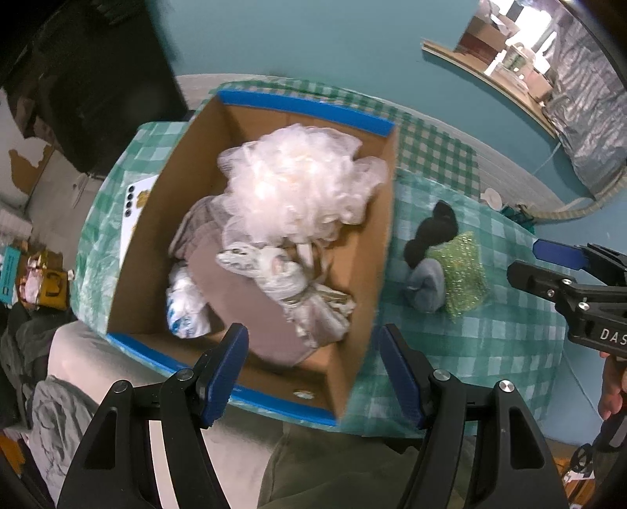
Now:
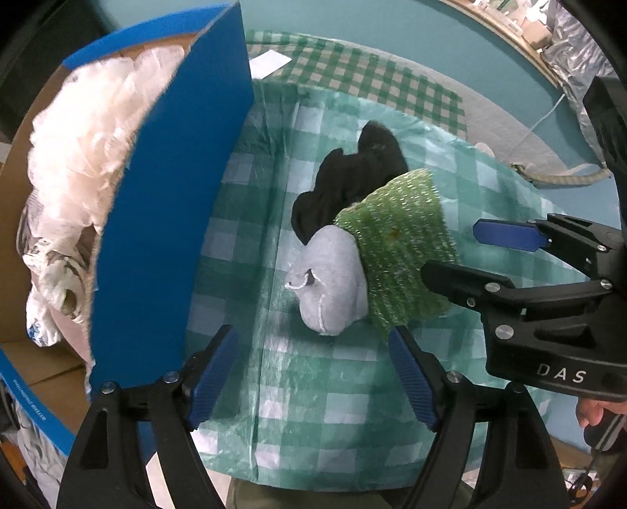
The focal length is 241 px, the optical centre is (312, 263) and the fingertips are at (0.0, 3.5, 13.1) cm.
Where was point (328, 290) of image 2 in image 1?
[433, 290]
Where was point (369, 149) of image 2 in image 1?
[441, 218]
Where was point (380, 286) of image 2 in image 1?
[450, 289]
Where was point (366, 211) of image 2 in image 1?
[446, 251]
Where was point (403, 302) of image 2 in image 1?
[460, 298]
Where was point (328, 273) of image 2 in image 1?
[432, 281]
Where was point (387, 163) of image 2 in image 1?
[450, 226]
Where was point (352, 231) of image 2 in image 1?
[439, 260]
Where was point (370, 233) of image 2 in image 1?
[447, 262]
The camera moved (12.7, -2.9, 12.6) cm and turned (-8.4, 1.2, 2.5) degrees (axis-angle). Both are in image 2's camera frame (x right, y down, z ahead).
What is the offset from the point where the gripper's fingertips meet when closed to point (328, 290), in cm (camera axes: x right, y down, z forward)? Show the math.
Same point in image 1: (433, 290)
Lens distortion: too large to triangulate
Estimated depth ≈ 13.2 cm
Right of the camera = (x − centre x) × depth / focal length = (328 − 312) × 13.2 / 241 = 0.9 cm
Down from the camera = (y − centre y) × depth / focal length = (290 − 263) × 13.2 / 241 = 1.5 cm
Offset = (right, down, depth) − fingertips = (0.9, 1.5, 13.2) − (0.0, 3.5, 13.1) = (0.9, -2.0, 0.1) cm
Between the fingers? no
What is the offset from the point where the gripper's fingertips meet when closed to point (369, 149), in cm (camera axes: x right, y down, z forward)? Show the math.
Same point in image 1: (441, 218)
Lens distortion: too large to triangulate
Estimated depth ≈ 16.0 cm
Right of the camera ≈ 4.2 cm
Down from the camera ≈ -8.4 cm
Offset = (right, down, depth) − fingertips = (4.2, -8.4, 16.0) − (0.0, 3.5, 13.1) = (4.2, -11.9, 2.9) cm
Between the fingers? no
